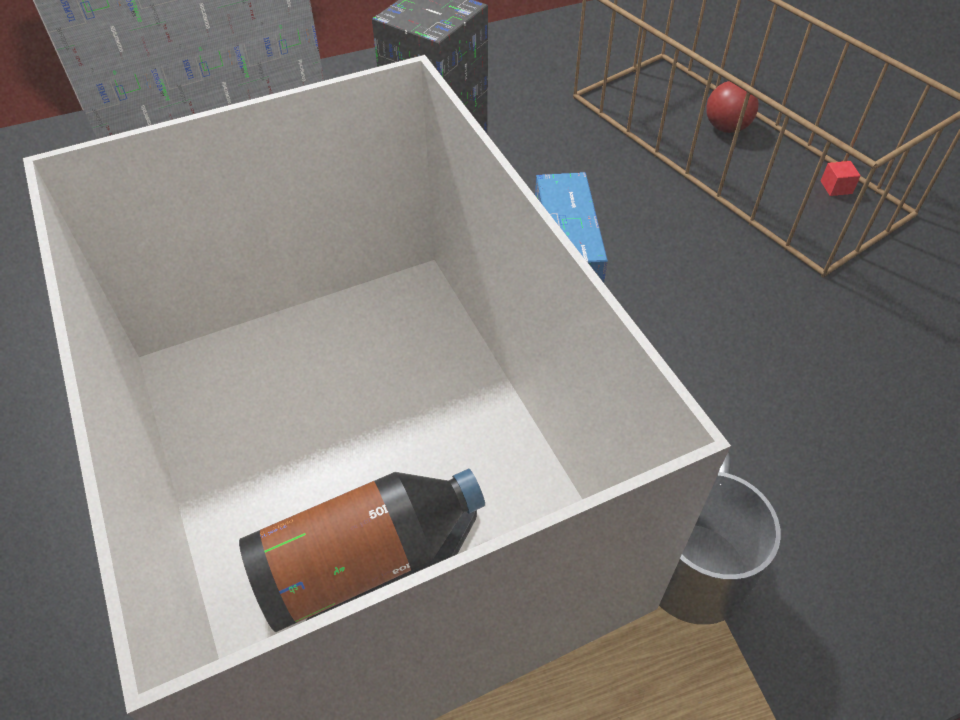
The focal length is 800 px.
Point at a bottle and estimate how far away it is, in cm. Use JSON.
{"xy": [353, 542], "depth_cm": 53.2}
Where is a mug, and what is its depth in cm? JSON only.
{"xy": [723, 547], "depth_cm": 60.4}
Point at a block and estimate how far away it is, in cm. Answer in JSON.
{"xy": [840, 178], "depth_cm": 84.2}
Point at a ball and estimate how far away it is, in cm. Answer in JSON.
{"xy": [730, 107], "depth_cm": 88.9}
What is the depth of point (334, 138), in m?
0.644
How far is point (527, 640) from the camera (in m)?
0.496
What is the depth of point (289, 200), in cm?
66.9
